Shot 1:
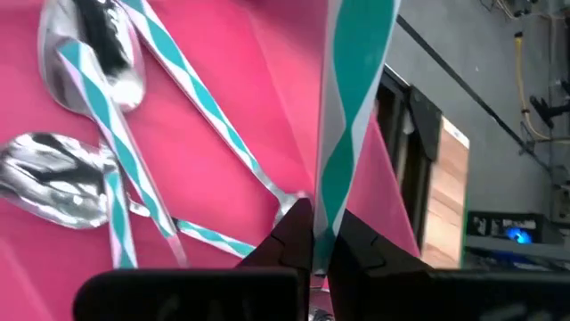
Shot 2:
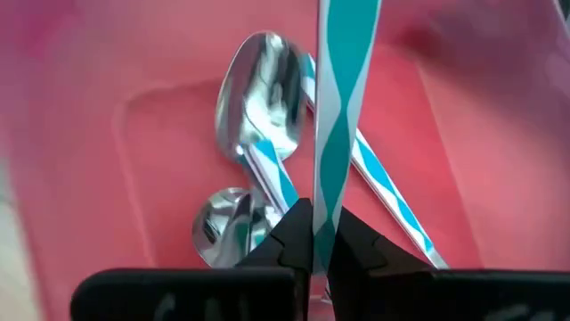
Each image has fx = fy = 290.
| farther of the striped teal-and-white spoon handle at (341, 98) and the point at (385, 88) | The point at (385, 88). |
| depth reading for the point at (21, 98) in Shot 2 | 11.7 centimeters. |
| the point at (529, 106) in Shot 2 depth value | 14.2 centimeters. |
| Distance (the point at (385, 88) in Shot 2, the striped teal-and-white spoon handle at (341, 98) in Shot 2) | 12.2 centimeters. |
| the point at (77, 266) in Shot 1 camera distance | 13.5 centimeters. |
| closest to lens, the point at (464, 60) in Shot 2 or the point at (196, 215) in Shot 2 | The point at (196, 215) in Shot 2. |
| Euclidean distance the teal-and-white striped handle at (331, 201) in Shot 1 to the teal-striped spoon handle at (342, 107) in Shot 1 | 2.4 centimeters. |
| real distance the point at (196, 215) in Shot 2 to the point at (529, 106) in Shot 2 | 16.7 centimeters. |
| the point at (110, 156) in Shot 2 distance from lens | 12.2 centimeters. |
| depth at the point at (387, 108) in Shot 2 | 15.8 centimeters. |
